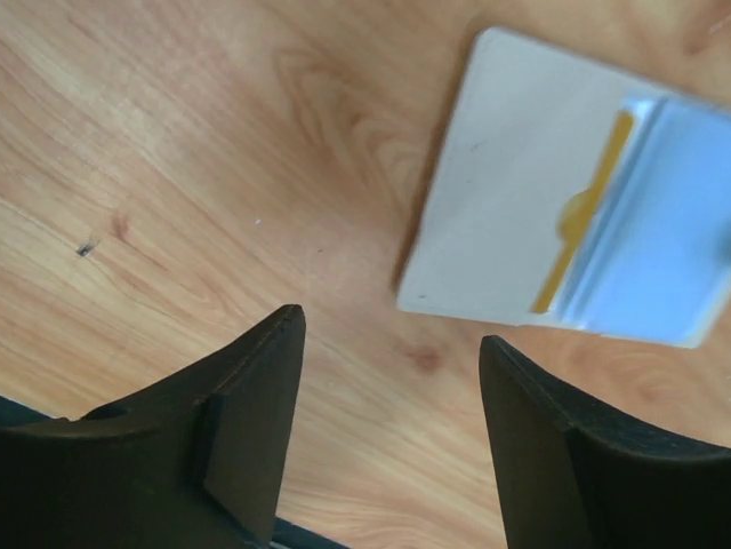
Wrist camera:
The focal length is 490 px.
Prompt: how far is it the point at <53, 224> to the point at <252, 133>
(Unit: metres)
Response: 0.076m

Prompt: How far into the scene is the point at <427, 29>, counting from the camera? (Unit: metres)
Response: 0.161m

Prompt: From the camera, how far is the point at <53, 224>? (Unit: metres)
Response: 0.173m

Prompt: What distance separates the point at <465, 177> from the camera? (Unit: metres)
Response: 0.183m

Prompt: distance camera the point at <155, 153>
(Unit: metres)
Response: 0.168m

